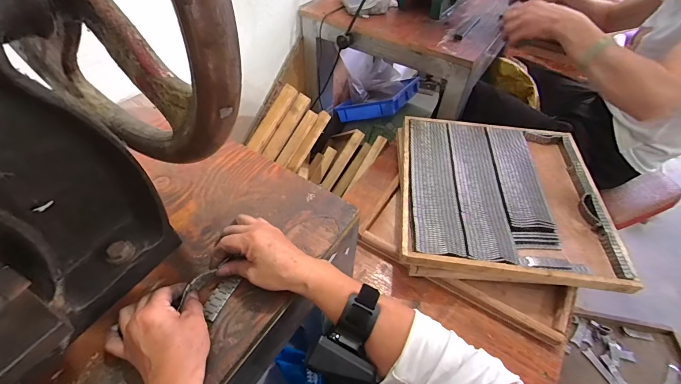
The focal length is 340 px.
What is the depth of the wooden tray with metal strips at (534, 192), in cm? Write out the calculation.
Edges: (397, 241), (630, 260)
True size ≈ 49.6 cm
Apparent size = √((630 − 397)² + (260 − 241)²) = 234 px
Distance from the camera = focal length × true size ÷ apparent size = 340 × 49.6 ÷ 234 = 72.1 cm
